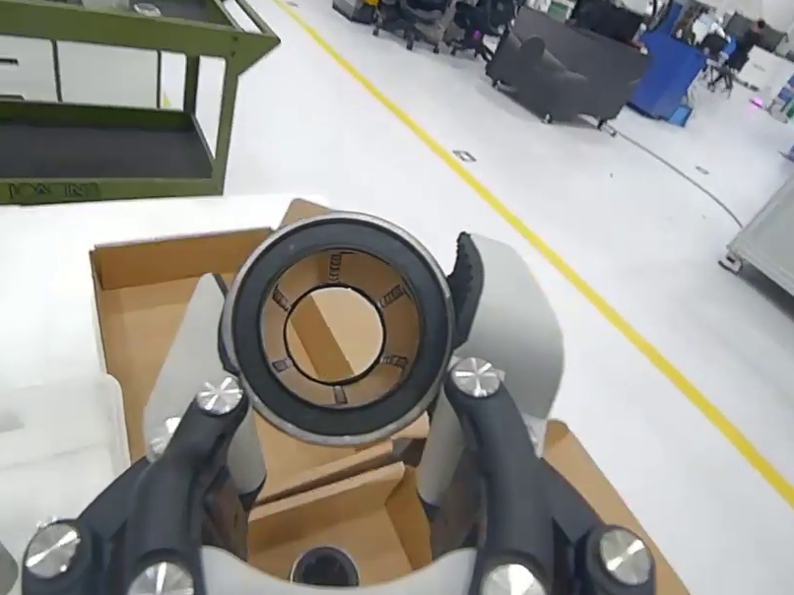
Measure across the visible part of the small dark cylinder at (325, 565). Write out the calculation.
Real span ≈ 4.6 cm
Edge pixels: (293, 564), (357, 567)
Span in pixels = √((357 − 293)² + (567 − 564)²) = 64 px
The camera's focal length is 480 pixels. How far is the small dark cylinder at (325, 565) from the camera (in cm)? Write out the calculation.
Distance = focal length × real span / span in pixels = 480 × 4.6 / 64 = 34.5 cm
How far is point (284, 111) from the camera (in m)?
2.401
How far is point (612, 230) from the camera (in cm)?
250.9
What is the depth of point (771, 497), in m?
1.407
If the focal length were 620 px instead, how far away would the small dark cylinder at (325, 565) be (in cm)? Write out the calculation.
Distance = focal length × real span / span in pixels = 620 × 4.6 / 64 = 44.6 cm
